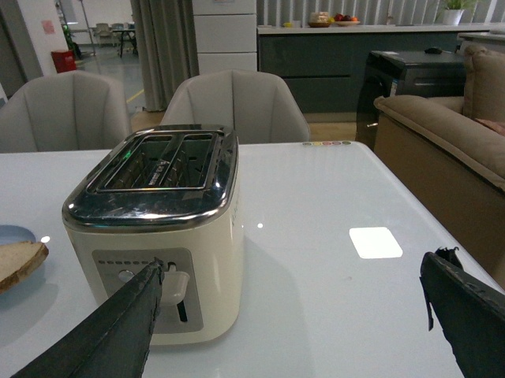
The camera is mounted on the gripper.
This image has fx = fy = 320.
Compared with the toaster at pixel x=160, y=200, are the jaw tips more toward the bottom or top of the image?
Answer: Bottom
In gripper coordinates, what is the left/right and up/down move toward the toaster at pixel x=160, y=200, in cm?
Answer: 8.8 centimeters to the left, 7.1 centimeters down
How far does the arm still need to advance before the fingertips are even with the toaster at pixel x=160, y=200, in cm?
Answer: About 15.4 centimeters
